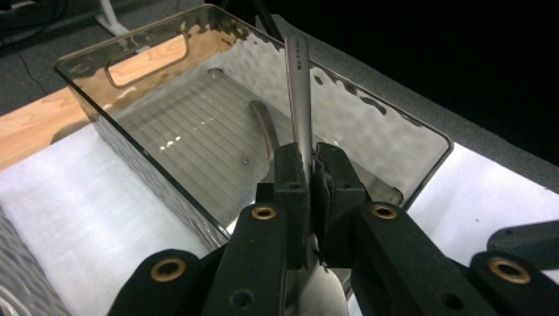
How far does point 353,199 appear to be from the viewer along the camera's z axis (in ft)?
0.253

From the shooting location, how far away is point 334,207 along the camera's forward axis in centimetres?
7.7

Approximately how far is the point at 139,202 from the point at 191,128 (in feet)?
0.285

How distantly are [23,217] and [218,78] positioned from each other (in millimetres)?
220

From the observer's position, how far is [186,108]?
0.299 metres

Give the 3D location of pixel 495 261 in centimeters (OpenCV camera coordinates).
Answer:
(4.4, 2.1, 5.8)

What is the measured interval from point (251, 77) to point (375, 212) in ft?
0.874

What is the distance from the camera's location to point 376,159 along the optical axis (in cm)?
25.5

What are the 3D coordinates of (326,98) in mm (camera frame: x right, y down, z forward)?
(41, -53, 253)

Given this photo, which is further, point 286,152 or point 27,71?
point 27,71

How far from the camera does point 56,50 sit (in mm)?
1336

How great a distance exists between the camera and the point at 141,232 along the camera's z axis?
220mm

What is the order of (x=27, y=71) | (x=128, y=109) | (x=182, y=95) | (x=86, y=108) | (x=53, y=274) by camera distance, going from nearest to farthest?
(x=53, y=274), (x=86, y=108), (x=128, y=109), (x=182, y=95), (x=27, y=71)

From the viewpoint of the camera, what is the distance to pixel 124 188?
9.48 inches

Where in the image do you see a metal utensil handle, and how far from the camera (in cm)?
(298, 92), 12.4 cm

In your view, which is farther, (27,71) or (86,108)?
(27,71)

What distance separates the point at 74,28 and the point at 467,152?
182.5 cm

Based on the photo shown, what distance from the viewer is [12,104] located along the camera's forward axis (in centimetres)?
112.4
